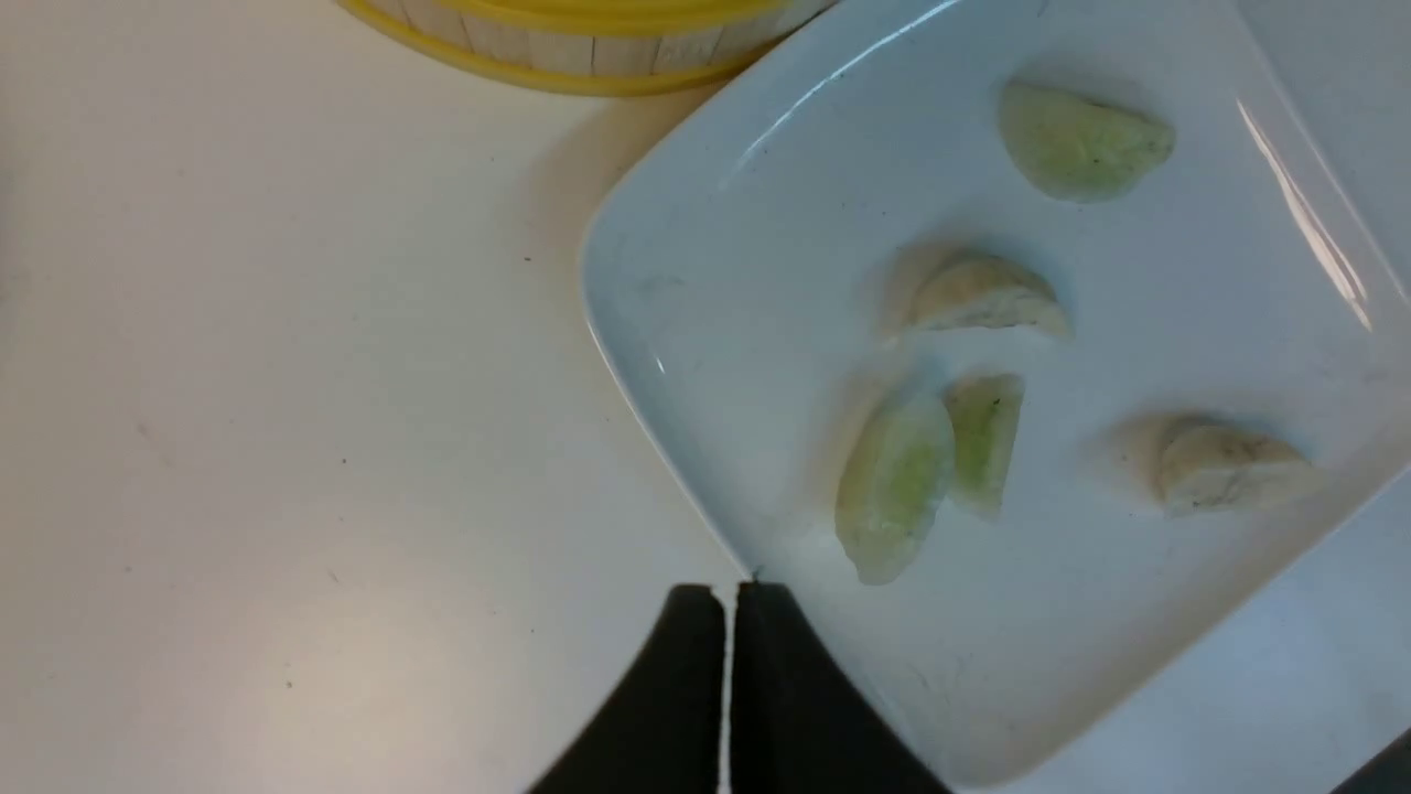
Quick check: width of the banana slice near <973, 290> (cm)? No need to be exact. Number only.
2

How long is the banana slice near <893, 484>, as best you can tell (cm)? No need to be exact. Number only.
6

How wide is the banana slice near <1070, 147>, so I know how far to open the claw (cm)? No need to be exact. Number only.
3

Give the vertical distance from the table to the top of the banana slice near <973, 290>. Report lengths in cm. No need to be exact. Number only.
3

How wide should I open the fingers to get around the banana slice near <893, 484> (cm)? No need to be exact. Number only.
3

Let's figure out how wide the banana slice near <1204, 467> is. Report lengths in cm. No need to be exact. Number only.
3

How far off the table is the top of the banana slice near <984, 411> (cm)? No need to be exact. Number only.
2

